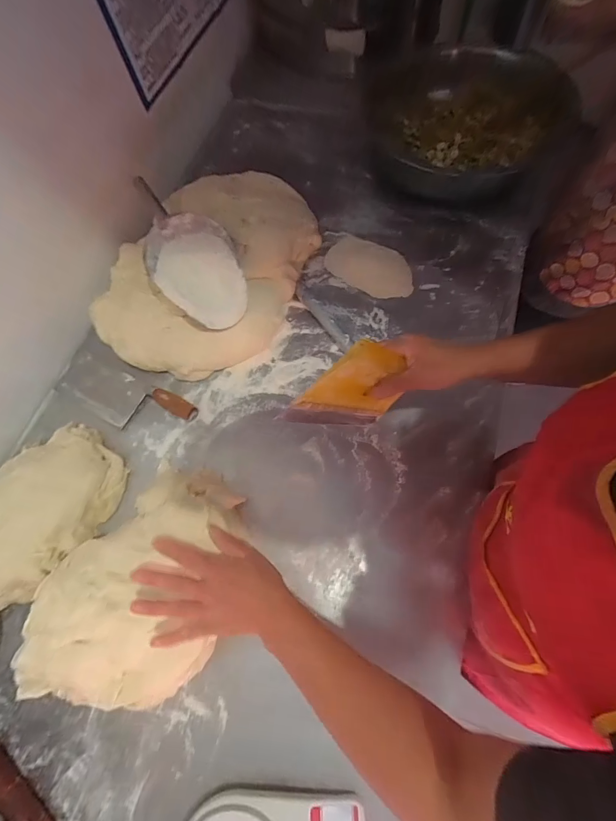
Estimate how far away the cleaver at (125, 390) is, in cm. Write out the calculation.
Edges: (70, 363), (192, 419)
Real size ≈ 24.0 cm
Apparent size = √((192 − 70)² + (419 − 363)²) = 134 px
Focal length ≈ 350 px
Distance from the camera = focal length × real size / apparent size = 350 × 24.0 / 134 = 62.7 cm
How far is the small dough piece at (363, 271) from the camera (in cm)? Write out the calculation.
Edges: (329, 249), (413, 290)
Real size ≈ 18.9 cm
Apparent size = √((413 − 329)² + (290 − 249)²) = 93 px
Distance from the camera = focal length × real size / apparent size = 350 × 18.9 / 93 = 71.1 cm
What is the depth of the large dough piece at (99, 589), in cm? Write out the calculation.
Edges: (158, 475), (156, 706)
Real size ≈ 31.2 cm
Apparent size = √((158 − 156)² + (706 − 475)²) = 231 px
Distance from the camera = focal length × real size / apparent size = 350 × 31.2 / 231 = 47.3 cm
